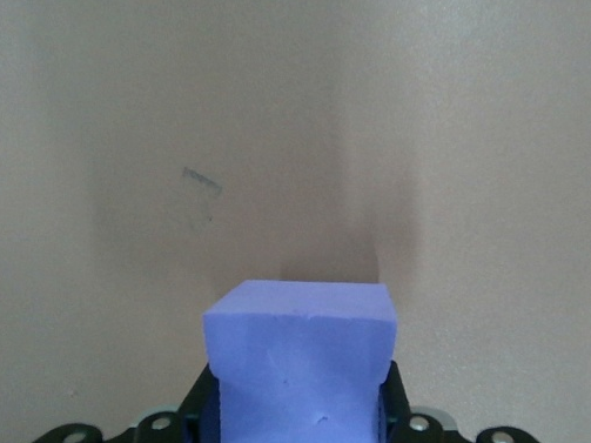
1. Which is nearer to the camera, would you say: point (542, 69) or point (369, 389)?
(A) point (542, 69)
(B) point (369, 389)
(B)
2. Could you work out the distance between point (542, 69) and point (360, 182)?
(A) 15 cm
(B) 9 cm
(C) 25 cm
(B)
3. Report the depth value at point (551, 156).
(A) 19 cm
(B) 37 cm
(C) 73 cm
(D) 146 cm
(A)
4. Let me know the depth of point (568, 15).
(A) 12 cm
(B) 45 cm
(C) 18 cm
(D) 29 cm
(C)
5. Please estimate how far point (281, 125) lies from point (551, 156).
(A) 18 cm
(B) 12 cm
(B)
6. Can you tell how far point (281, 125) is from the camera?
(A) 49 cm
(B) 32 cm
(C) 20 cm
(C)
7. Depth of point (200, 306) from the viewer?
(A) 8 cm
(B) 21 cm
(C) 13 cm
(B)
